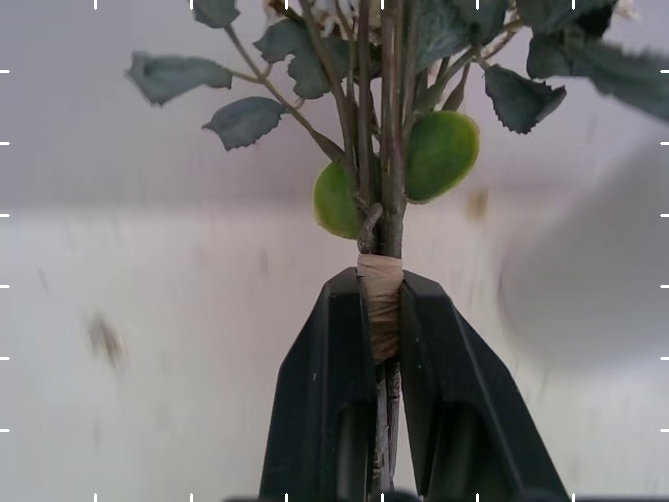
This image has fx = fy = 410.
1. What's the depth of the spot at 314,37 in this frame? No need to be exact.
103 millimeters
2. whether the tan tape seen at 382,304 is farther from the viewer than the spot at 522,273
no
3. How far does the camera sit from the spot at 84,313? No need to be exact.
175 millimeters
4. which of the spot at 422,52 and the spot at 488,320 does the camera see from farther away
the spot at 488,320
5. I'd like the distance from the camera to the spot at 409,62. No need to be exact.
96 millimeters
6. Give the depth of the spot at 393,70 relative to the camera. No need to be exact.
96 millimeters
